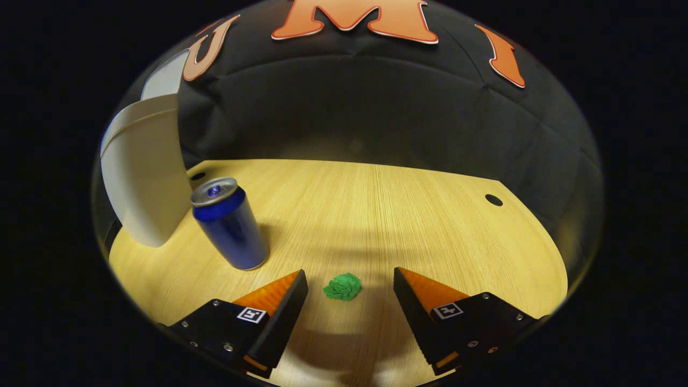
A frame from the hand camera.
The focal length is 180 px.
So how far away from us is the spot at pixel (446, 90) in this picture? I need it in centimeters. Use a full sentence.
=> The spot at pixel (446, 90) sits 28.9 cm from the camera.
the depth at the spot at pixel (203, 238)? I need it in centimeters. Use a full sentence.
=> The camera sees the spot at pixel (203, 238) at a depth of 20.4 cm.
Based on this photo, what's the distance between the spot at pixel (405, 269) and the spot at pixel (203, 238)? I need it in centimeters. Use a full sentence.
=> A straight line from the spot at pixel (405, 269) to the spot at pixel (203, 238) would be 29.5 cm long.
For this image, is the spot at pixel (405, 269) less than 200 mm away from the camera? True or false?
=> True
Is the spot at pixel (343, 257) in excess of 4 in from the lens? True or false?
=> True
